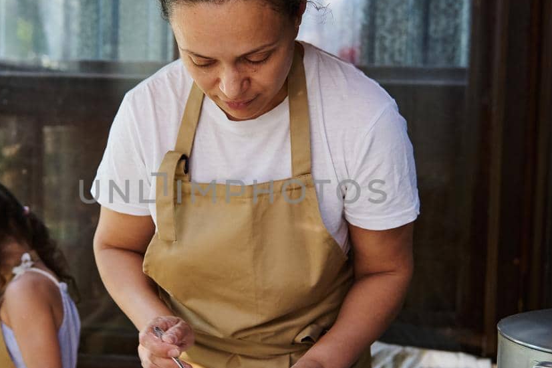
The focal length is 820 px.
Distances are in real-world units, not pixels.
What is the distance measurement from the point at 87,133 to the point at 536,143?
5.40ft

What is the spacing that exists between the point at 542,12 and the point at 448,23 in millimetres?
321

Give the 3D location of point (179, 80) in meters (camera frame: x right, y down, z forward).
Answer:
(-0.22, -0.23, 1.83)

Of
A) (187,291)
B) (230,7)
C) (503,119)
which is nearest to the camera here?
(230,7)

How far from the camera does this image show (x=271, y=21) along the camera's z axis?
153 cm

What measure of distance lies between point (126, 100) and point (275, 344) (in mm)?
628

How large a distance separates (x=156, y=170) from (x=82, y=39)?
1462 millimetres

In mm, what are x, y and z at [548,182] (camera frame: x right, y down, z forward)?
(955, -6, 2960)

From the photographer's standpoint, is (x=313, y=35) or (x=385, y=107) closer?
(x=385, y=107)

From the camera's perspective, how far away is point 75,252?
10.3 feet

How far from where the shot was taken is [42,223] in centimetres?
295

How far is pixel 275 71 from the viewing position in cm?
159

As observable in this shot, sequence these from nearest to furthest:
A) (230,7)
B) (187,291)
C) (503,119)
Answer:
(230,7) → (187,291) → (503,119)

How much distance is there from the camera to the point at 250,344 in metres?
1.79

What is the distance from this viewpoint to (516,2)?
9.64ft

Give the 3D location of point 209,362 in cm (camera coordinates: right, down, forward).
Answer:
(-15, 39, 181)

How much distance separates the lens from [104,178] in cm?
182

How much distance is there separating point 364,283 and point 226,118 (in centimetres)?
46

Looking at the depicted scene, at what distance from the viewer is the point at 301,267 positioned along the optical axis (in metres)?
1.73

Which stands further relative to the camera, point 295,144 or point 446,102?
point 446,102

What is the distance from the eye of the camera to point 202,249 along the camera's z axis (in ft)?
5.65

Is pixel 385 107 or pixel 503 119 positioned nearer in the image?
pixel 385 107

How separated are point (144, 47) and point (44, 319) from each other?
4.02ft
